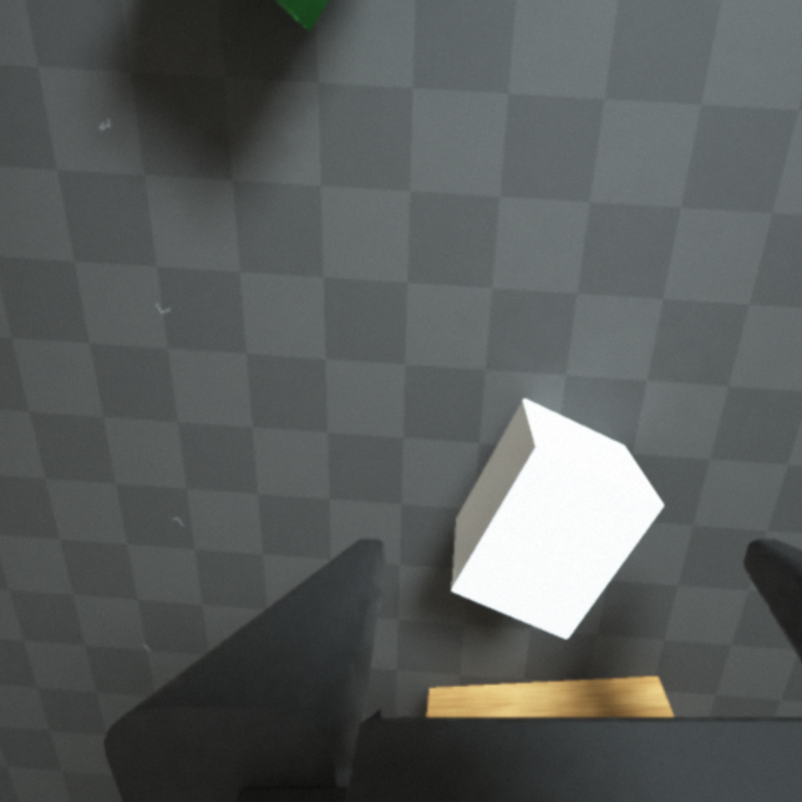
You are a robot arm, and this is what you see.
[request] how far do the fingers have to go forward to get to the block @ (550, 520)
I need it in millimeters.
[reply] 5
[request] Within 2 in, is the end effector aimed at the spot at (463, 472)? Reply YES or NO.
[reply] YES.
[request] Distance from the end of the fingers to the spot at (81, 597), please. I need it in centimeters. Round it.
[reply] 17
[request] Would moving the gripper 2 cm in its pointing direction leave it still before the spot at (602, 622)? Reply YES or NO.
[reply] YES.
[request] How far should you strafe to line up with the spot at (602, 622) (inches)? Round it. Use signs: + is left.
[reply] -1
